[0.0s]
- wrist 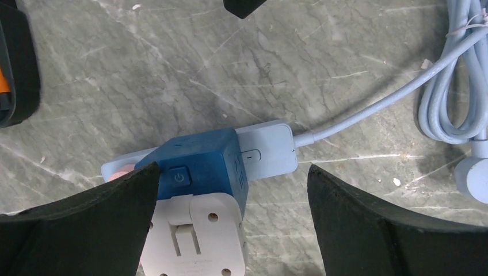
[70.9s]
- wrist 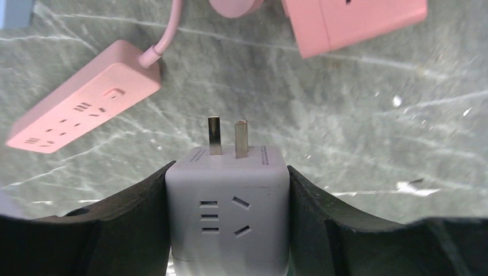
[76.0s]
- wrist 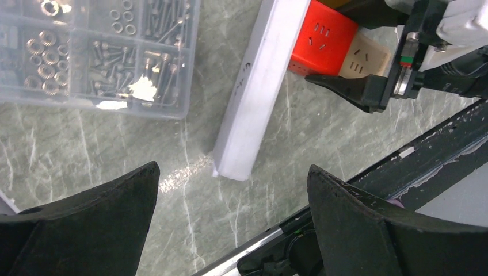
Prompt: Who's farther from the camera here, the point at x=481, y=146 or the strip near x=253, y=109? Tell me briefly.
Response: The point at x=481, y=146 is the farther one.

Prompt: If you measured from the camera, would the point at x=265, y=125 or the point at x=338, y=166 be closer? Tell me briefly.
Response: The point at x=265, y=125 is in front.

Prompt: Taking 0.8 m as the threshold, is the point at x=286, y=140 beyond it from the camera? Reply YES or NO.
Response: NO

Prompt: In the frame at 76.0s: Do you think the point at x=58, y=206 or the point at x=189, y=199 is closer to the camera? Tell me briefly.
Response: The point at x=58, y=206, it seems.

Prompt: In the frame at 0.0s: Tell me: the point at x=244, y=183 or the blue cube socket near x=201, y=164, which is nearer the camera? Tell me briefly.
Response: The blue cube socket near x=201, y=164 is the nearer one.

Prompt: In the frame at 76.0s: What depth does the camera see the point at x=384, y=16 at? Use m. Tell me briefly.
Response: It's roughly 0.224 m from the lens.

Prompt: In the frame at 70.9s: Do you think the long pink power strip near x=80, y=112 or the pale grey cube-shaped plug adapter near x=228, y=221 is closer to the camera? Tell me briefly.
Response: The pale grey cube-shaped plug adapter is closer to the camera.

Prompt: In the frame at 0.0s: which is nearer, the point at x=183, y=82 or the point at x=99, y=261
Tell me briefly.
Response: It looks like the point at x=99, y=261 is nearer.

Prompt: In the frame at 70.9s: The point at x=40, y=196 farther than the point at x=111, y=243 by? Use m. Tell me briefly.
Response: Estimated 0.318 m.

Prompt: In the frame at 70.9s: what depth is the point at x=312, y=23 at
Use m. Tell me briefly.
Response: I'd estimate 0.126 m.

